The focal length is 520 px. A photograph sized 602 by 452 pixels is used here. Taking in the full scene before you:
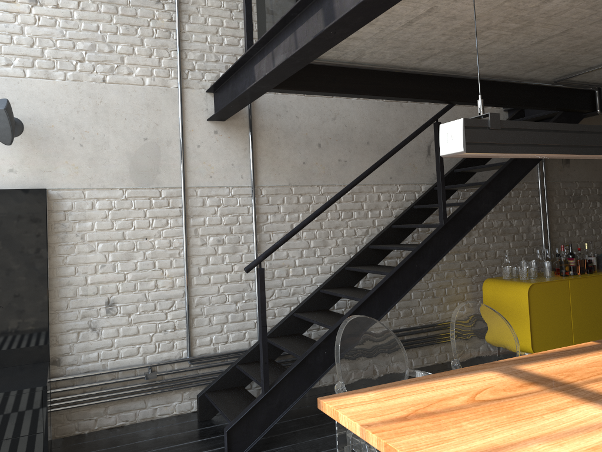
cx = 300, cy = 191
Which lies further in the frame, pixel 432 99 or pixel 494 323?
pixel 432 99

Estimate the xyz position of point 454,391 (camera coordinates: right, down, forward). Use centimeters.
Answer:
(60, 77, 202)

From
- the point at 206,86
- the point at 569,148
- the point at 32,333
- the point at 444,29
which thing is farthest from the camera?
the point at 206,86

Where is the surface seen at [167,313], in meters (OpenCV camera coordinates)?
(-1.02, 0.93, 3.96)

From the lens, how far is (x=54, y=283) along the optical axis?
3.64m

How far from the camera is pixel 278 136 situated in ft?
14.5

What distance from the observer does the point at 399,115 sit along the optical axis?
4.96 meters

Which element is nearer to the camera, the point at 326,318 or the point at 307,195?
the point at 326,318

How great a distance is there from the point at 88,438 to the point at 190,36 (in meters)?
3.05

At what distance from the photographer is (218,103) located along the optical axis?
4079mm

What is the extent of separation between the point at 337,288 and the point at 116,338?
172cm

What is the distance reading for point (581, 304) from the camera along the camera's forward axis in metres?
4.89

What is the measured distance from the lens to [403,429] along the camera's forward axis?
168 centimetres

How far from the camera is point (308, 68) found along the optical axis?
342cm

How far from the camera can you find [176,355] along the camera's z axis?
395 centimetres

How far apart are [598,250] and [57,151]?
5743 mm

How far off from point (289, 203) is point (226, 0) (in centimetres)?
177

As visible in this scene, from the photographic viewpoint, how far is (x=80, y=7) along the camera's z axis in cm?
384

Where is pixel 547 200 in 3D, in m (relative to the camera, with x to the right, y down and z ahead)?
(2.68, 0.10, 5.66)

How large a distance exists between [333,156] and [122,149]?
70.4 inches

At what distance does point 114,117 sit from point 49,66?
0.56 m

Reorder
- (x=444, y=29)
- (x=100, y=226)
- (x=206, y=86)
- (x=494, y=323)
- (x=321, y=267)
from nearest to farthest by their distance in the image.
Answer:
(x=494, y=323) < (x=444, y=29) < (x=100, y=226) < (x=206, y=86) < (x=321, y=267)

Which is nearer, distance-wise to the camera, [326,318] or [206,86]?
[326,318]
